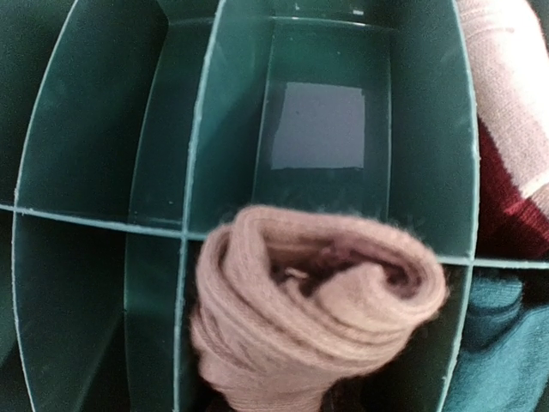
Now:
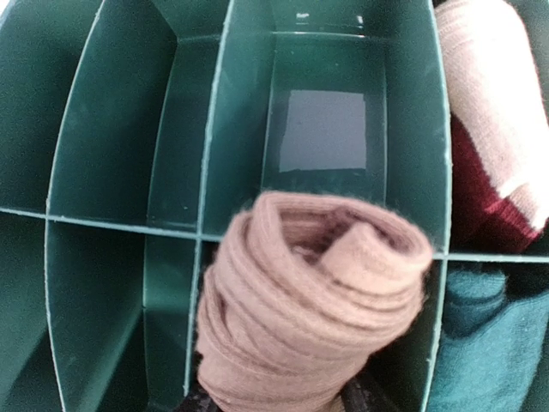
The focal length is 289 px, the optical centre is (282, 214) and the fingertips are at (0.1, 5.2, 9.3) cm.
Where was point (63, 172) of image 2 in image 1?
[35, 160]
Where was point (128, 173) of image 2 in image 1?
[108, 163]
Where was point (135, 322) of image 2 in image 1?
[115, 326]
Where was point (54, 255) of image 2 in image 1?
[22, 252]
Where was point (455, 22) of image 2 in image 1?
[470, 12]
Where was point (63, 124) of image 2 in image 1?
[37, 105]
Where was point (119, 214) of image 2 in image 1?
[97, 207]
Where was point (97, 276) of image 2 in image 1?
[71, 277]
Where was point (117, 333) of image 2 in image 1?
[95, 339]
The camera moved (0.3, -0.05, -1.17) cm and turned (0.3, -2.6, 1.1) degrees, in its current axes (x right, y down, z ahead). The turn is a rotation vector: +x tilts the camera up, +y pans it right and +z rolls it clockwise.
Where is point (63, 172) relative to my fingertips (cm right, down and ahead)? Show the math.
Same point in image 1: (35, 160)
Lens distortion: too large to triangulate
Depth ≈ 8.1 cm
Right of the camera ≈ -7.7 cm
Down from the camera ≈ -1.5 cm
Offset = (right, down, depth) - fingertips = (-7.7, -1.5, 8.1) - (0.1, 5.2, 9.3) = (-7.8, -6.7, -1.2) cm
Between the fingers? no
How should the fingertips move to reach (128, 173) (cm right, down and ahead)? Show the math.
Same point in image 1: (108, 163)
Lens distortion: too large to triangulate
Depth ≈ 12.3 cm
Right of the camera ≈ -7.3 cm
Down from the camera ≈ -1.9 cm
Offset = (right, down, depth) - fingertips = (-7.3, -1.9, 12.3) - (0.1, 5.2, 9.3) = (-7.4, -7.1, 3.0) cm
Between the fingers? no
